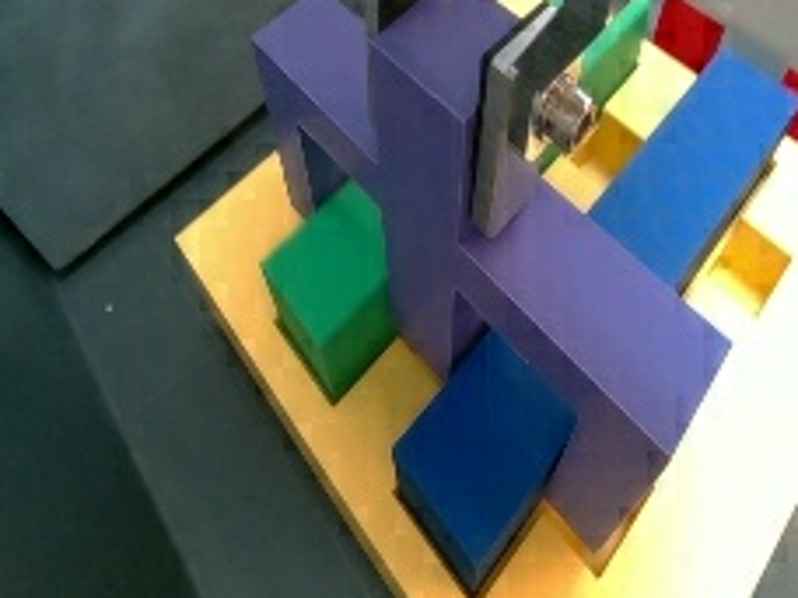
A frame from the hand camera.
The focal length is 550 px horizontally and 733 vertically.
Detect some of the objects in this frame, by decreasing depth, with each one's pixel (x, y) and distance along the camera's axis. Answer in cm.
- yellow board: [659, 82]; 27.2 cm
- blue block: [691, 176]; 20.8 cm
- green block: [327, 281]; 19.3 cm
- blue block: [484, 449]; 16.7 cm

